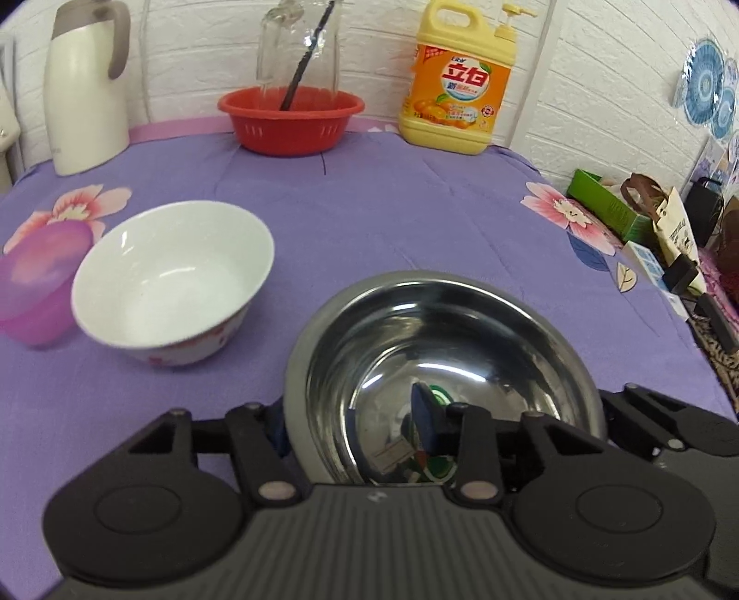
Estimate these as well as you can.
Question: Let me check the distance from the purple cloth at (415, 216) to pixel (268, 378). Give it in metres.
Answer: approx. 0.207 metres

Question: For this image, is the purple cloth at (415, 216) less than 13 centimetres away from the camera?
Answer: nope

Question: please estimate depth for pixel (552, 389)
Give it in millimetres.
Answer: approx. 156 millimetres

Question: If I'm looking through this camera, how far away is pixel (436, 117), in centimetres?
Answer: approx. 43.4 centimetres

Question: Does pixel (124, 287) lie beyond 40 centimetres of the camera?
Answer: nope

